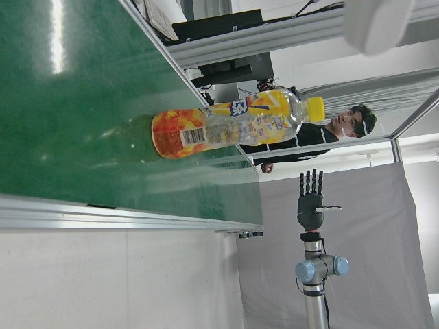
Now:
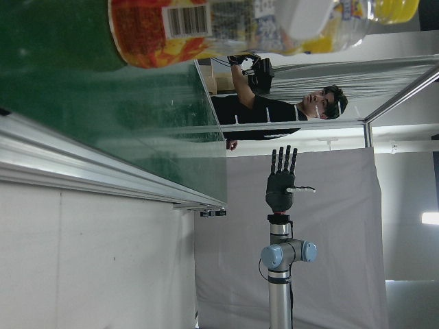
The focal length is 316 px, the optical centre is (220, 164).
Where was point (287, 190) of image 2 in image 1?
[316, 210]
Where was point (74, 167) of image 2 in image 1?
[141, 223]
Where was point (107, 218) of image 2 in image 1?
[159, 244]
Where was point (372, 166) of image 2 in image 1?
[402, 180]
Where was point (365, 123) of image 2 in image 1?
[391, 139]
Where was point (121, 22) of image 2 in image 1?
[158, 140]
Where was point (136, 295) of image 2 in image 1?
[186, 307]
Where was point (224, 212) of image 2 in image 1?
[261, 233]
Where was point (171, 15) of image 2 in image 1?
[185, 134]
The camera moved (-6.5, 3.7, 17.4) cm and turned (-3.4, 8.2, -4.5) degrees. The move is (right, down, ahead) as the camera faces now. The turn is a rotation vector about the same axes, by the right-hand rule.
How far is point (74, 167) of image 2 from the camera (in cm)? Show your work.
In image 1: (141, 223)
Lens distortion: small
Without the rotation = (141, 223) rotated by (3.4, -8.2, 4.5) degrees = (88, 198)
Parallax in y = 198 − 167 = 31 px
Pixels from centre = 198 − 164 = 34 px
Depth = (focal length × move down − pixels from centre × move ahead) / parallax = (316 × 3.7 − 34 × 17.4) / 31 = (1169.2 − 591.6) / 31 = 577.6 / 31 = 18.6 cm
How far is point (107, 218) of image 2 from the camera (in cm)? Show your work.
In image 1: (159, 244)
Lens distortion: small
Without the rotation = (159, 244) rotated by (3.4, -8.2, 4.5) degrees = (106, 220)
Parallax in y = 220 − 218 = 2 px, too small to triangulate
Estimated depth ≈ 66.4 cm
